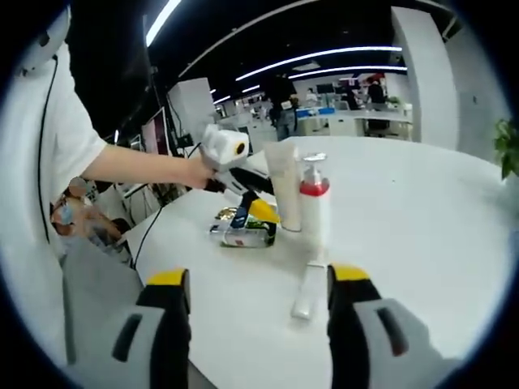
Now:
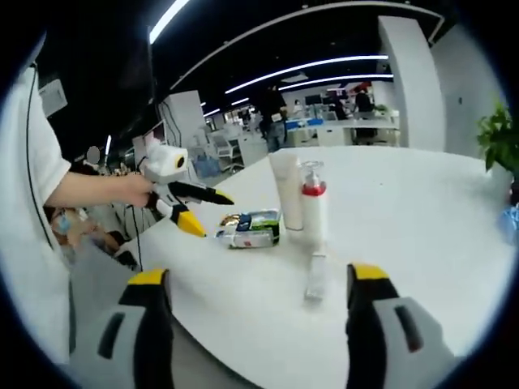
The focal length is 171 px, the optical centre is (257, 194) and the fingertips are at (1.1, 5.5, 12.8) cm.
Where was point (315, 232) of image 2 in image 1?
[313, 234]
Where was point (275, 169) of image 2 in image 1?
[270, 162]
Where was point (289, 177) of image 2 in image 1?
[286, 170]
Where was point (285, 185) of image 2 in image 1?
[282, 179]
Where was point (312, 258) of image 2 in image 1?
[307, 268]
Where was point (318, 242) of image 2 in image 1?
[316, 246]
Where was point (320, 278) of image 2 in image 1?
[314, 291]
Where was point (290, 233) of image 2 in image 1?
[287, 234]
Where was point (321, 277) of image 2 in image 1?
[315, 290]
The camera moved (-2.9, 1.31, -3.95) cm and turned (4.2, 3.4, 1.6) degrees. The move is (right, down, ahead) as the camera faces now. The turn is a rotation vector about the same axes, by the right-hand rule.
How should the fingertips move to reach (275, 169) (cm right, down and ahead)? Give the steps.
Same point in image 1: (270, 162)
Lens distortion: small
With the camera's turn undone = (270, 162) rotated by (-4.2, -3.4, -1.6) degrees = (259, 175)
Parallax in x = 259 - 275 = -16 px
Pixels from centre = 259 - 257 = 2 px
Depth = (focal length * move right - pixels from centre * move ahead) / parallax = (171 * (-2.9) - 2 * (-3.95)) / (-16) = (-495.9 - (-7.9)) / (-16) = -488 / (-16) = 30.5 cm
Right of the camera = (x - centre x) * depth / focal length = (275 - 257) * 30.5 / 171 = 3.2 cm
Down from the camera = (y - centre y) * depth / focal length = (169 - 194) * 30.5 / 171 = -4.5 cm
From the fingertips = (right, down, depth) - fingertips = (3.2, -4.5, 30.5) - (1.1, 5.5, 12.8) = (2.1, -10.0, 17.7) cm
Between the fingers? no
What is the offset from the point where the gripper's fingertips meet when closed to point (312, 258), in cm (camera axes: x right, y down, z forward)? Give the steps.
Same point in image 1: (307, 268)
Lens distortion: small
With the camera's turn undone = (307, 268) rotated by (-4.2, -3.4, -1.6) degrees = (300, 281)
Parallax in y = 281 - 258 = 23 px
Pixels from centre = 281 - 194 = 87 px
Depth = (focal length * move down - pixels from centre * move ahead) / parallax = (171 * 1.31 - 87 * (-3.95)) / 23 = (224.01 - (-343.65)) / 23 = 567.66 / 23 = 24.7 cm
Right of the camera: about 8.7 cm
Down from the camera: about 10.3 cm
From the fingertips = (right, down, depth) - fingertips = (8.7, 10.3, 24.7) - (1.1, 5.5, 12.8) = (7.6, 4.8, 11.9) cm
Between the fingers? no
